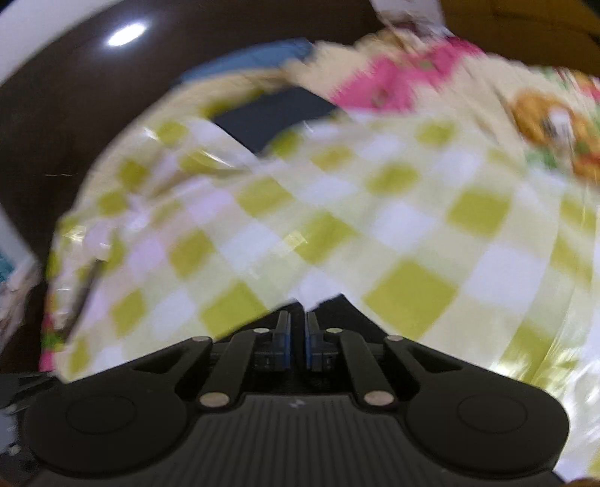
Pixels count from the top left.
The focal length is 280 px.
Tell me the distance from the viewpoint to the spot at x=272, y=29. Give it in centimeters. Looking through the camera, the spot at x=272, y=29 is about 68.1 cm away.
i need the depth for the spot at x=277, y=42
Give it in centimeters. From where the picture was taken, the spot at x=277, y=42 is about 70.6 cm away.
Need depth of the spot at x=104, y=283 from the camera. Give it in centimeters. In this image, the depth of the spot at x=104, y=283 is roughly 33.1 cm.
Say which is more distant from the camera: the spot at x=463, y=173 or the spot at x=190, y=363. As for the spot at x=463, y=173 and the spot at x=190, y=363, the farther away is the spot at x=463, y=173.
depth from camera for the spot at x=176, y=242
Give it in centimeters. The range from the camera to the spot at x=176, y=242 is 33.0 cm.
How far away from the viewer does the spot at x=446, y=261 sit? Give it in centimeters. The camera sees the spot at x=446, y=261 at a depth of 20.3 cm.
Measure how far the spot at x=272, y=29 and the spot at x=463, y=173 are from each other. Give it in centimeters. distance from the spot at x=272, y=29 to the spot at x=463, y=173 is roughly 79.7 cm
